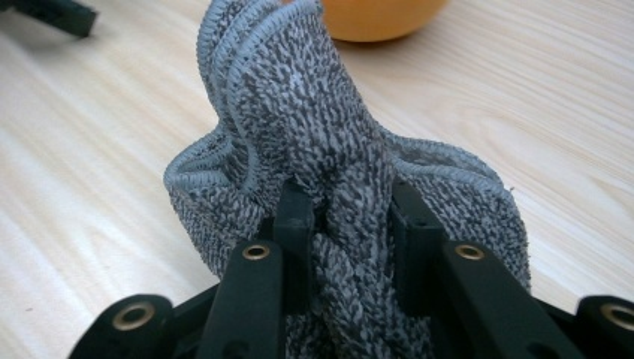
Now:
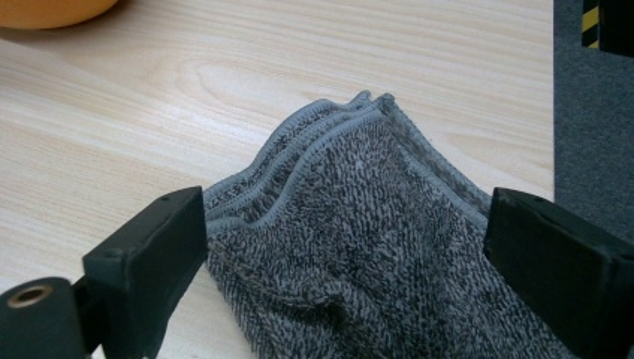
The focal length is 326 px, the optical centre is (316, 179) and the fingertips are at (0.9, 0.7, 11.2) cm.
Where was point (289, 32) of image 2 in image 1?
[575, 106]
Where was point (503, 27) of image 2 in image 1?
out of view
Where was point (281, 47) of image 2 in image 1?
[567, 120]
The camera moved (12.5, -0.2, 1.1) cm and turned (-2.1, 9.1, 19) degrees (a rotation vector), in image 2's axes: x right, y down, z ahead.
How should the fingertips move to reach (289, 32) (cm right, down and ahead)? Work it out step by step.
Match in image 1: (575, 106)
Lens distortion: small
Corrected for the turn = (575, 106) rotated by (2.1, -9.1, -19) degrees = (468, 35)
Shift in x = 468 - 289 = 179 px
Pixels from centre = 468 - 316 = 152 px
Depth = (focal length * move right - pixels from centre * move ahead) / shift = (326 * 12.5 - 152 * 1.1) / 179 = (4075 - 167.2) / 179 = 3907.8 / 179 = 21.8 cm
Right of the camera = (x - centre x) * depth / focal length = (289 - 316) * 21.8 / 326 = -1.8 cm
Down from the camera = (y - centre y) * depth / focal length = (32 - 179) * 21.8 / 326 = -9.8 cm
From the fingertips = (right, down, depth) - fingertips = (-1.8, -9.8, 21.8) - (0.9, 0.7, 11.2) = (-2.7, -10.5, 10.6) cm
Is that point where the fingertips would close? no
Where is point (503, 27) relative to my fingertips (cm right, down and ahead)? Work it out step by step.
Match in image 1: out of view, so can't triangulate
Depth by eye: about 21.8 cm
Right of the camera = (x - centre x) * depth / focal length = (503 - 316) * 21.8 / 326 = 12.5 cm
Down from the camera = (y - centre y) * depth / focal length = (27 - 179) * 21.8 / 326 = -10.2 cm
From the fingertips = (right, down, depth) - fingertips = (12.5, -10.2, 21.8) - (0.9, 0.7, 11.2) = (11.6, -10.9, 10.6) cm
Is that point where the fingertips would close? no
